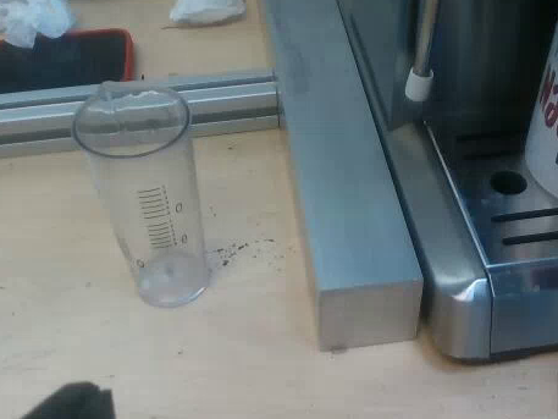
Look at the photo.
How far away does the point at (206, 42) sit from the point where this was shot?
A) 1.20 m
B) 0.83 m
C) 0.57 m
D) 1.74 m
C
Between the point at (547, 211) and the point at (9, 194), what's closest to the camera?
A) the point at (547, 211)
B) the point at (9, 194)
A
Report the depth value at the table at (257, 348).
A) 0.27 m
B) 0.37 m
B
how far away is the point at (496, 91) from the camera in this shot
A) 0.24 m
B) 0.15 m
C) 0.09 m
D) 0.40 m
D
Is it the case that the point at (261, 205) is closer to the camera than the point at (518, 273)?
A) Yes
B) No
B
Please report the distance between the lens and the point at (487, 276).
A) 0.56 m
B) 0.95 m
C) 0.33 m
C
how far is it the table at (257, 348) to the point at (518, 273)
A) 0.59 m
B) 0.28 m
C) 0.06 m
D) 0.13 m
D
